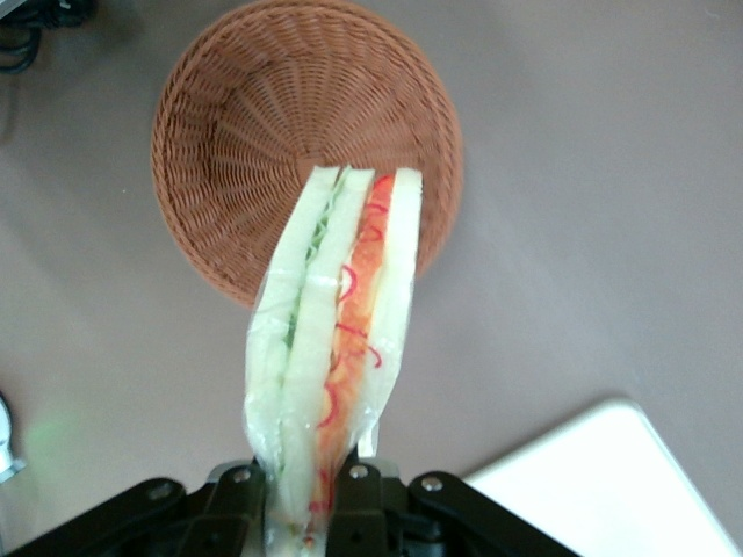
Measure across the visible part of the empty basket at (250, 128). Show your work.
Actual span ≈ 28.6 cm
Edges: (153, 173), (454, 113)
Span in pixels = sqrt((454 - 153)^2 + (173 - 113)^2) = 307 px
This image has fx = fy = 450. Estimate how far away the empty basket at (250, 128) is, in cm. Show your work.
Distance from the camera = focal length * actual span / span in pixels = 450 * 28.6 / 307 = 41.9 cm
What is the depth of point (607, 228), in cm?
45.0
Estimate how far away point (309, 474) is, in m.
0.12
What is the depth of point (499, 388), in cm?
50.7
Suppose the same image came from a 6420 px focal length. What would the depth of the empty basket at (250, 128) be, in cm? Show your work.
Distance from the camera = focal length * actual span / span in pixels = 6420 * 28.6 / 307 = 598.1 cm
